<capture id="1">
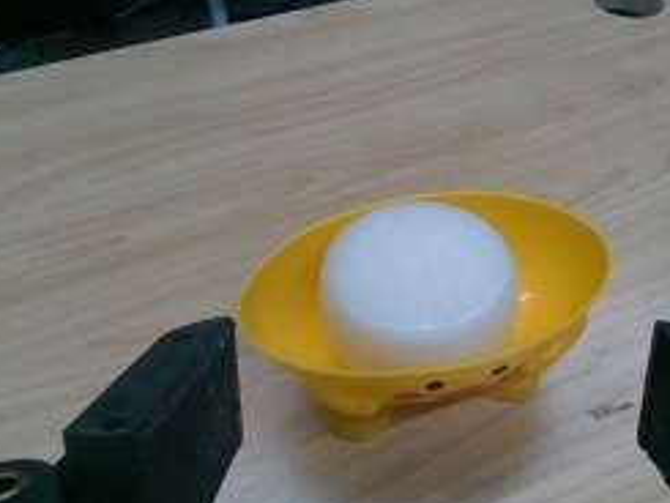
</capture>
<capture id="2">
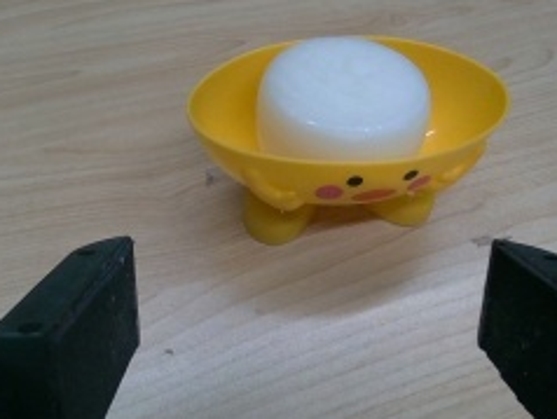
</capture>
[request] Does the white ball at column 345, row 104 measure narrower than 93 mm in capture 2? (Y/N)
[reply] Y
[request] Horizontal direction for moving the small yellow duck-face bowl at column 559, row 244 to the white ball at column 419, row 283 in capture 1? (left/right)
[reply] left
